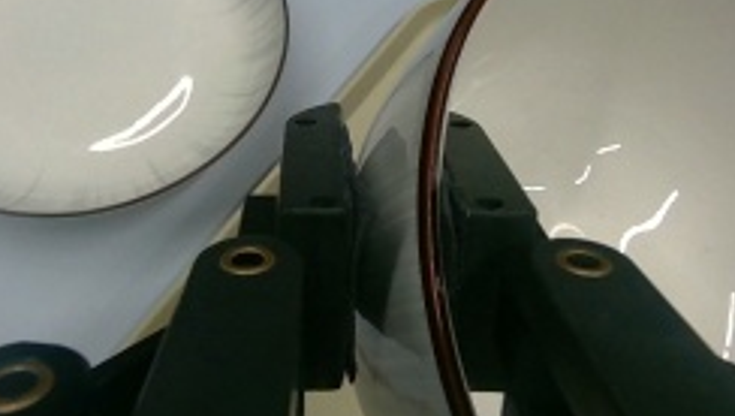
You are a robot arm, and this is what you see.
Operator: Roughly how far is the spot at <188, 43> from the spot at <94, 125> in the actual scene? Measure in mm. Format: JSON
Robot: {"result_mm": 59}
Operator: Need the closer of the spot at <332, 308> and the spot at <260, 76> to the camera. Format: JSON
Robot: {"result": "spot at <332, 308>"}
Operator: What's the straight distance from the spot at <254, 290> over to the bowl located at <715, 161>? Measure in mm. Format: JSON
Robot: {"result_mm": 106}
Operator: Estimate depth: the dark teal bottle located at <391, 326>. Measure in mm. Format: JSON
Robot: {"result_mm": null}
